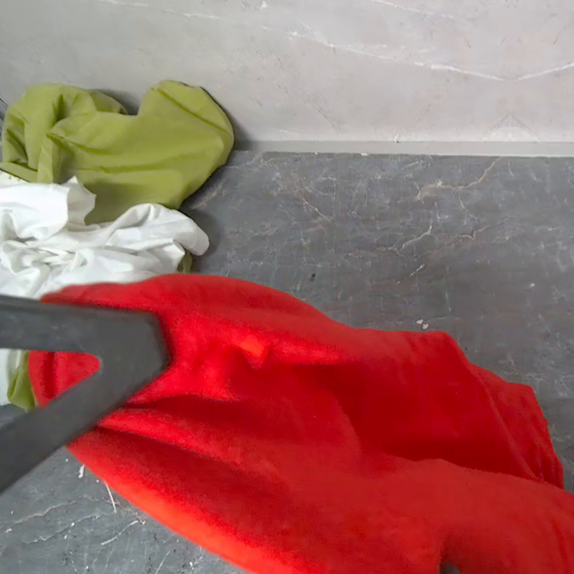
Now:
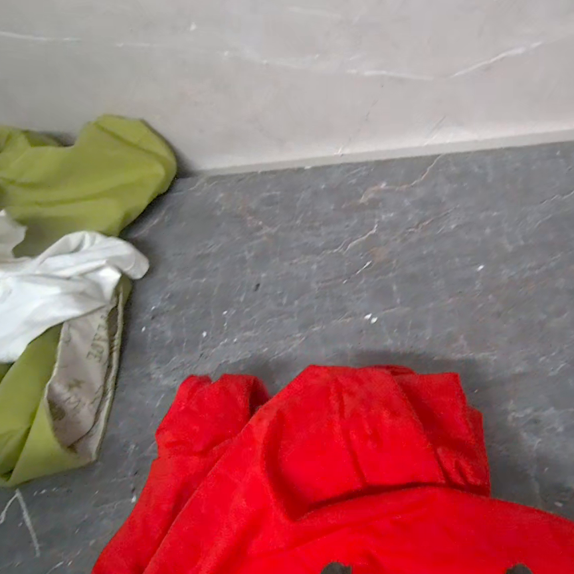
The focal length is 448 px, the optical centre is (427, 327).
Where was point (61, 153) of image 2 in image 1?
[128, 121]
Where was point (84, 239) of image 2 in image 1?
[149, 211]
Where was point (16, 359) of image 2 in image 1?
hidden
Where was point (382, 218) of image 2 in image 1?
[438, 220]
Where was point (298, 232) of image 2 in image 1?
[354, 224]
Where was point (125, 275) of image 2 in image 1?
[189, 252]
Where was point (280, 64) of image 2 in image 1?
[348, 50]
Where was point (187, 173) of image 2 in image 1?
[243, 145]
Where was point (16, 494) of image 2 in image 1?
hidden
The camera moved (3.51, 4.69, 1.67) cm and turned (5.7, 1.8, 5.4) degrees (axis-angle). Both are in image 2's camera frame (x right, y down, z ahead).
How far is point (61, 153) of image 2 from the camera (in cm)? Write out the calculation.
In image 1: (128, 121)
Lens distortion: small, but non-square pixels can throw off triangulation
Estimated depth ≈ 49.7 cm
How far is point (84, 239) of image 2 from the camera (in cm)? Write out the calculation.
In image 1: (149, 211)
Lens distortion: small, but non-square pixels can throw off triangulation
Estimated depth ≈ 47.7 cm
